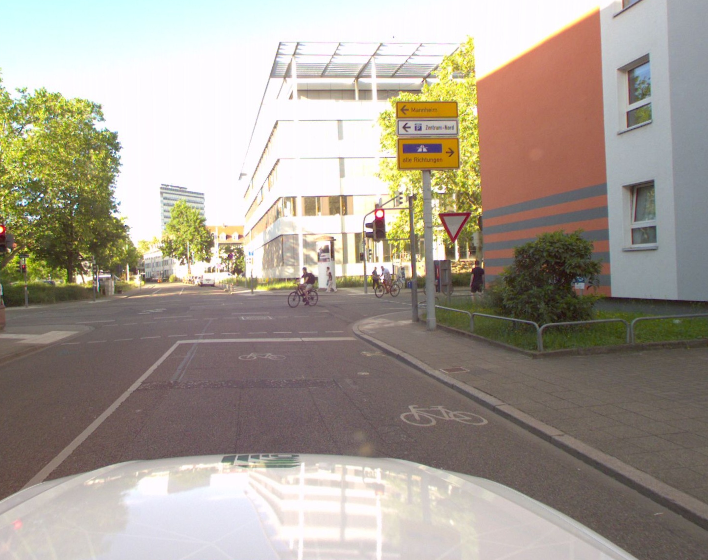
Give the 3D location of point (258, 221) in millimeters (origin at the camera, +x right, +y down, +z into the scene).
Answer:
(-14120, -8352, 66620)

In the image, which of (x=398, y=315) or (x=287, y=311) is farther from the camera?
(x=287, y=311)

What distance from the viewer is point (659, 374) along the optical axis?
22.9 feet

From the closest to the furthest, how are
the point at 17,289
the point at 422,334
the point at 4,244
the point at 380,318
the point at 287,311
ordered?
the point at 422,334, the point at 4,244, the point at 380,318, the point at 287,311, the point at 17,289

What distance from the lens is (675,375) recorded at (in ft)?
22.8

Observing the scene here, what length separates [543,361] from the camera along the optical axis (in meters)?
8.09

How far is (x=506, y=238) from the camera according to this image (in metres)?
17.3

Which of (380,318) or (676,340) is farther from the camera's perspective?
(380,318)

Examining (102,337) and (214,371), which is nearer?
(214,371)

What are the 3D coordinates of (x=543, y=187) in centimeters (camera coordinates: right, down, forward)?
(531, -269, 1547)

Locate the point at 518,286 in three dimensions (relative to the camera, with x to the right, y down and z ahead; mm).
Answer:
(2969, 116, 9935)

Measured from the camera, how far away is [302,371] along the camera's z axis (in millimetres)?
7614

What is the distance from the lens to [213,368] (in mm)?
7530

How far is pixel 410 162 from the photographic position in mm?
11611

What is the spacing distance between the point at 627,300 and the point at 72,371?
12783 millimetres

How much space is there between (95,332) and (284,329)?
611cm

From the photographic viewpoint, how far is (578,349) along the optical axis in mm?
8525

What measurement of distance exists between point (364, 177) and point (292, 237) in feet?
30.8

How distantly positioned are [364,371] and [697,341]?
5252mm

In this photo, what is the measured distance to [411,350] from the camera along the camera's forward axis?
937cm

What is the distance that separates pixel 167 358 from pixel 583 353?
23.0ft

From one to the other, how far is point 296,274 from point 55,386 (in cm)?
4049

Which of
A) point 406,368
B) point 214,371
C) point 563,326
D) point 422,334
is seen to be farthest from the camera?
point 422,334
